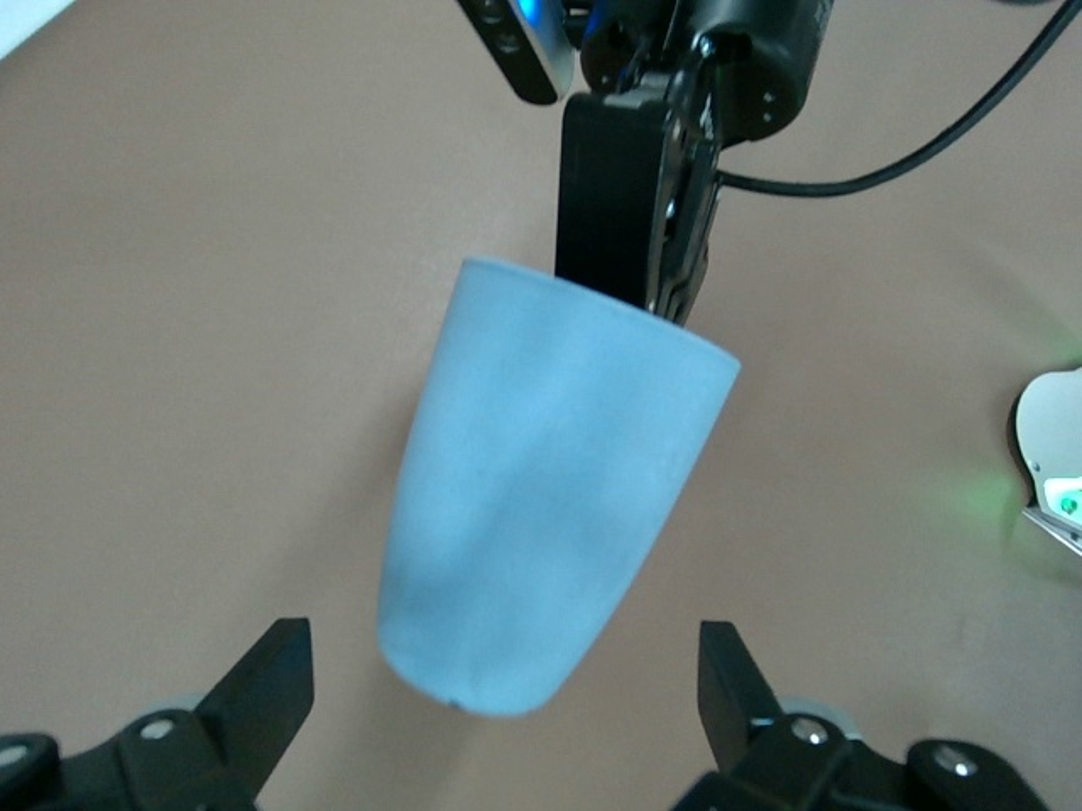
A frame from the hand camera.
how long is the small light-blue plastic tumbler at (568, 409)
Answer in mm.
Approximately 126 mm.
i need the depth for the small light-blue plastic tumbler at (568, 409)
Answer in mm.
Approximately 174 mm.
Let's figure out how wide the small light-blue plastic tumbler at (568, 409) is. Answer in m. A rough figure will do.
Approximately 0.08 m.
